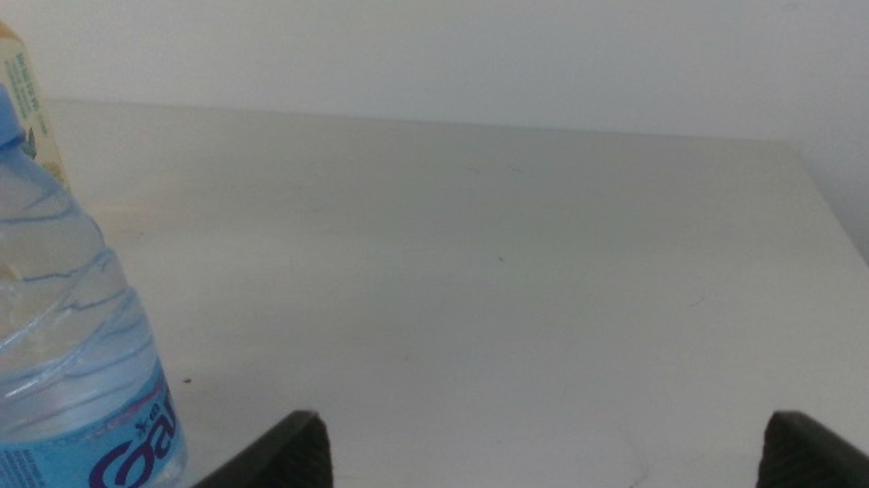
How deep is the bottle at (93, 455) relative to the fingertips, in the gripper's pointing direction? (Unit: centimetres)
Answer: 9.6 centimetres along the approach axis.
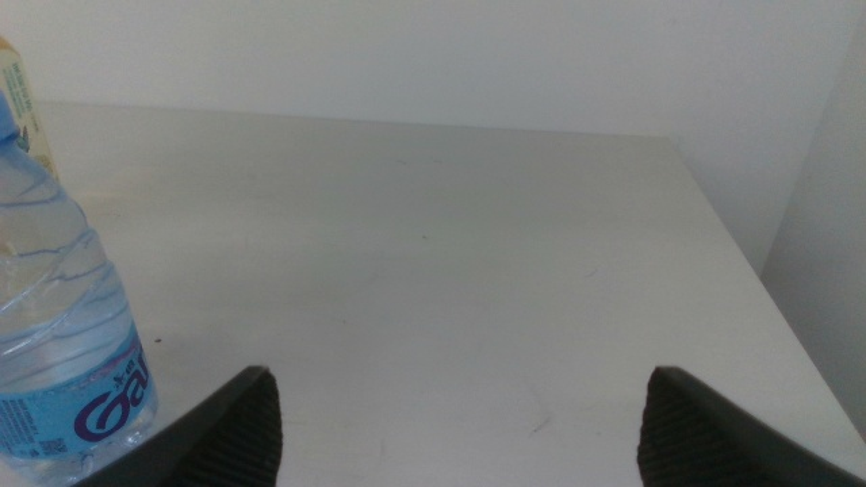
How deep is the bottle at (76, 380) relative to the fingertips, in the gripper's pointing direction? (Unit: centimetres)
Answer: 9.4 centimetres along the approach axis.
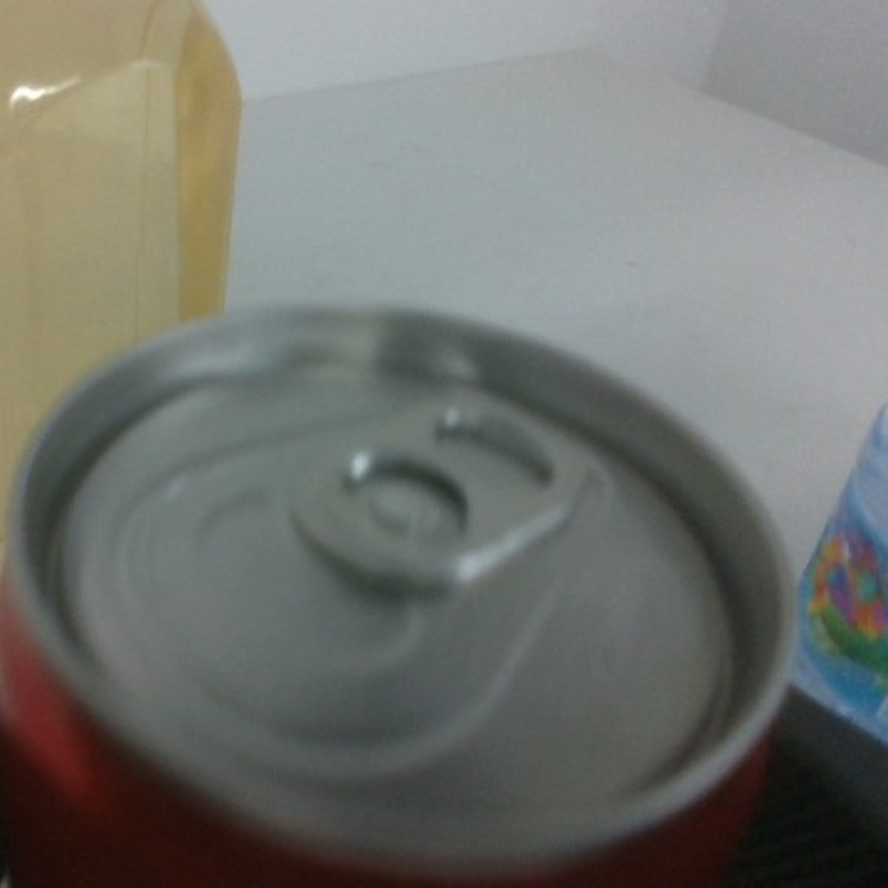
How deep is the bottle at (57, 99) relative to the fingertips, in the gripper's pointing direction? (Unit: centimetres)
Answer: 10.8 centimetres along the approach axis.
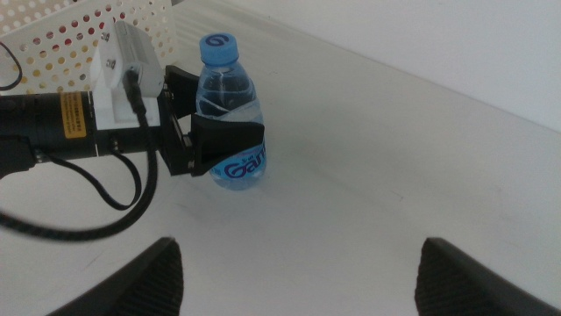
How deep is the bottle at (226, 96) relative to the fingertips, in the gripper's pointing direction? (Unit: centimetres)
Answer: 23.9 centimetres along the approach axis.
